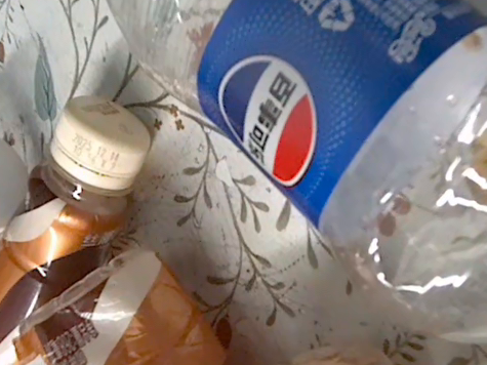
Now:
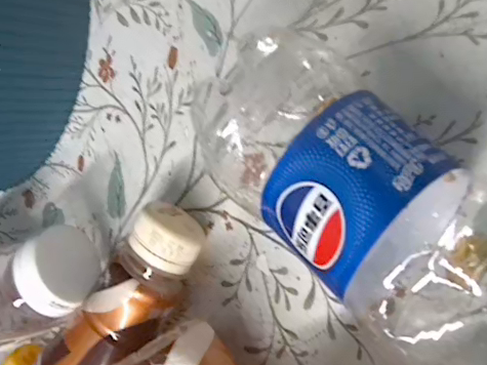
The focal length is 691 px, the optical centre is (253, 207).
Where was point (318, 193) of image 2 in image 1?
[276, 71]
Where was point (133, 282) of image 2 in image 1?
[59, 203]
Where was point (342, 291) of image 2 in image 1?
[319, 211]
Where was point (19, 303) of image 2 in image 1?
out of view
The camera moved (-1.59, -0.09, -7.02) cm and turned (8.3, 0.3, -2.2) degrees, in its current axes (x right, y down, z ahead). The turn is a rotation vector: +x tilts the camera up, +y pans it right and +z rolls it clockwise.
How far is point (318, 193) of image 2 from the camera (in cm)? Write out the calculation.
Match in image 1: (276, 71)
Lens distortion: small, but non-square pixels can throw off triangulation
Depth by eye ~ 21.5 cm
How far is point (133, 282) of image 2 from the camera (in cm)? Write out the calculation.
Match in image 1: (59, 203)
Lens distortion: small
Corrected for the turn = (59, 203) rotated by (-8.3, -0.3, 2.2) degrees = (52, 296)
Parallax in x = 52 - 133 = -81 px
Pixels from centre = 52 - 253 = -201 px
Depth = (focal length * move right - pixels from centre * move ahead) / parallax = (691 * (-1.59) - (-201) * (-7.02)) / (-81) = (-1098.69 - 1411.02) / (-81) = -2509.71 / (-81) = 31.0 cm
